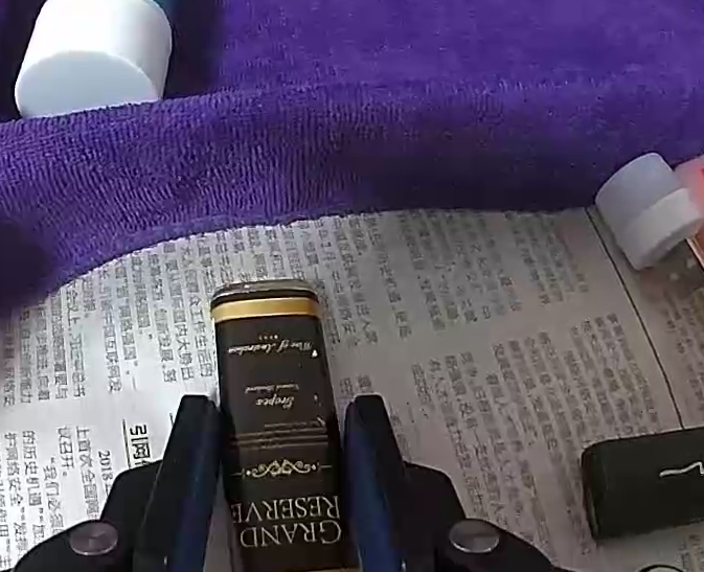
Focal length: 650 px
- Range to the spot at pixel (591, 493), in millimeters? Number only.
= 121
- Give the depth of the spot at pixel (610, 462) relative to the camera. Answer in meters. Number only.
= 0.122
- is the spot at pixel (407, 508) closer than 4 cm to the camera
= no
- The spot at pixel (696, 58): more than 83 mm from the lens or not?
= yes
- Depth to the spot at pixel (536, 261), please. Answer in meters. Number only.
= 0.154
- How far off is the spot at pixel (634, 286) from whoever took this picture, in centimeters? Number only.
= 15.4
